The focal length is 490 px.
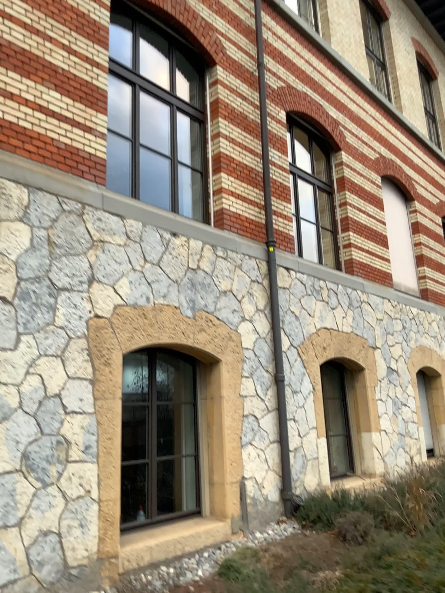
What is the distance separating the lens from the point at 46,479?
3.75 meters

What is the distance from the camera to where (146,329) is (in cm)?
475

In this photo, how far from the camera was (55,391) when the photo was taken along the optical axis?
12.9 feet

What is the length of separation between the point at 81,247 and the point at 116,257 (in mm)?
397

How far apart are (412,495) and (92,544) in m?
2.80

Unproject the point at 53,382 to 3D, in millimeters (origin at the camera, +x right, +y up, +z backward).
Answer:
(-1350, -739, -3934)

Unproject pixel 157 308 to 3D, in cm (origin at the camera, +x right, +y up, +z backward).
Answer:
(-64, -18, -493)

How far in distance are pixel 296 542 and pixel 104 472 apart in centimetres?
194

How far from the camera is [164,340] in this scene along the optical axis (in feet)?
15.9

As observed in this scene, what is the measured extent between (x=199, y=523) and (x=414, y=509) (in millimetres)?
2058

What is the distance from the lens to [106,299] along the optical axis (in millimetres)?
4512

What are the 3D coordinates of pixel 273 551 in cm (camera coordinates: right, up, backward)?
(46, -231, -433)

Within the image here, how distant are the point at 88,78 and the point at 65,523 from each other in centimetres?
413

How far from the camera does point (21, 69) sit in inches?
172

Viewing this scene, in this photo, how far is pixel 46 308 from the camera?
402cm

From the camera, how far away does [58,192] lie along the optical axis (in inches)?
171

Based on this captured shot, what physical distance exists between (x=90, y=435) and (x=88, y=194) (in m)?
2.16

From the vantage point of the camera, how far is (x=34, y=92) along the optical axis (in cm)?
444
